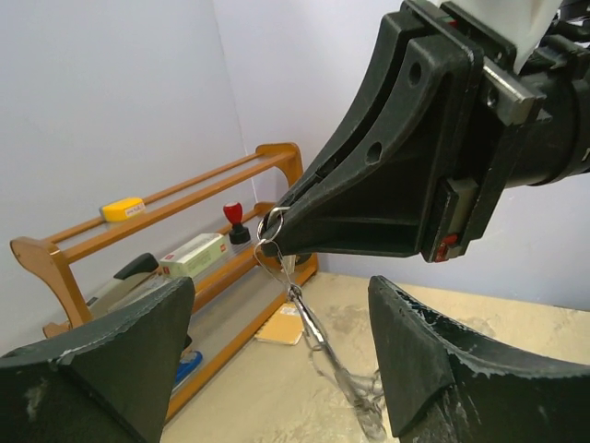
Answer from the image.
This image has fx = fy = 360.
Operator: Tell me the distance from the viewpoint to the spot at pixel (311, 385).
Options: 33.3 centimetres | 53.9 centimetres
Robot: 53.9 centimetres
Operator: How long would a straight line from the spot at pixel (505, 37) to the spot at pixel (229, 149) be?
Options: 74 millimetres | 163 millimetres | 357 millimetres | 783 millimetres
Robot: 783 millimetres
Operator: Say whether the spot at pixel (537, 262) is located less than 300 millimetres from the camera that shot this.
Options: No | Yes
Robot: No
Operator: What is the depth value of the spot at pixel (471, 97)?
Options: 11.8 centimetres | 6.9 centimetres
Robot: 11.8 centimetres
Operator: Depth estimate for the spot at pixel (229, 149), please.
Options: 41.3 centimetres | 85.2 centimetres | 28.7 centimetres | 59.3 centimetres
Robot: 85.2 centimetres
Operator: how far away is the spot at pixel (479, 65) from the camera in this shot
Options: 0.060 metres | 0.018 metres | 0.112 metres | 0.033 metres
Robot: 0.112 metres
